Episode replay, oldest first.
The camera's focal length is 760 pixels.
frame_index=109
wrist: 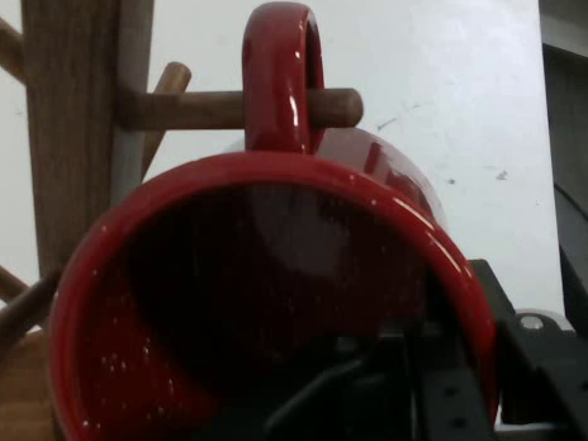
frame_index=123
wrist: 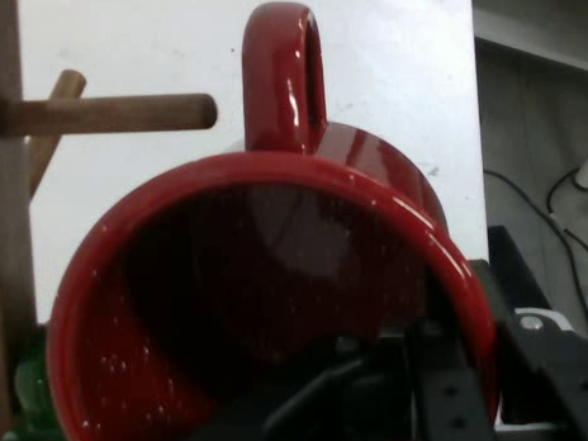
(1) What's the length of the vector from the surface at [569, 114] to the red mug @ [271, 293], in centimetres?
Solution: The distance is about 146.2 cm.
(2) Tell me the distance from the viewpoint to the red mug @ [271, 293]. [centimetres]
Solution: I'd estimate 22.6 cm.
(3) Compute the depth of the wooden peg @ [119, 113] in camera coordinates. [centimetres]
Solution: 19.6 cm.
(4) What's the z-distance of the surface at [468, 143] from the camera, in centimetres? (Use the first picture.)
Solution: I'd estimate 59.9 cm.
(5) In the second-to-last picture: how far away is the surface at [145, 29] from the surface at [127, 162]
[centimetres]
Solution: 4.0 cm or so.
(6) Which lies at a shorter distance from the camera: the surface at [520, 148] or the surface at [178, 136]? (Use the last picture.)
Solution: Going with the surface at [178, 136].
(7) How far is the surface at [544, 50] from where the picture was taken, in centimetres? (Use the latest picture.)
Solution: Somewhere near 132.8 cm.
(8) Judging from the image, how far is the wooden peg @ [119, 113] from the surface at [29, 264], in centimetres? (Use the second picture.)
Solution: Approximately 8.2 cm.
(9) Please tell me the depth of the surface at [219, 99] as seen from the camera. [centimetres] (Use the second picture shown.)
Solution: Approximately 60.1 cm.
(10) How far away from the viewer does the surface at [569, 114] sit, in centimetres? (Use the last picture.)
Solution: Around 155.0 cm.
